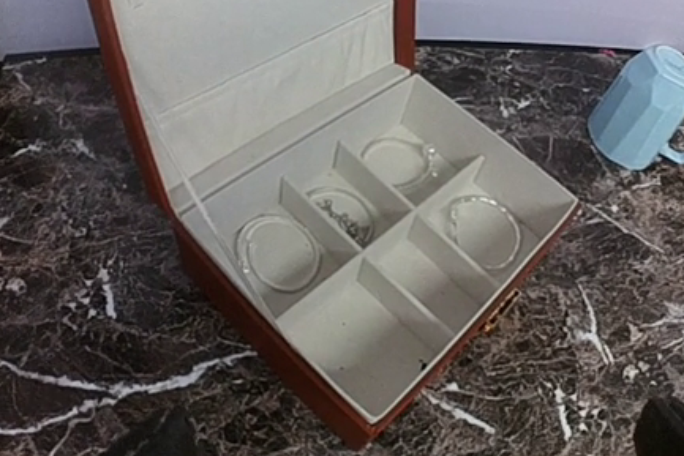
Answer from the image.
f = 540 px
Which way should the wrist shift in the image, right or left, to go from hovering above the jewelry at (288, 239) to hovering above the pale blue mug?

right

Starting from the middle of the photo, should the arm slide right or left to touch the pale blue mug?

right

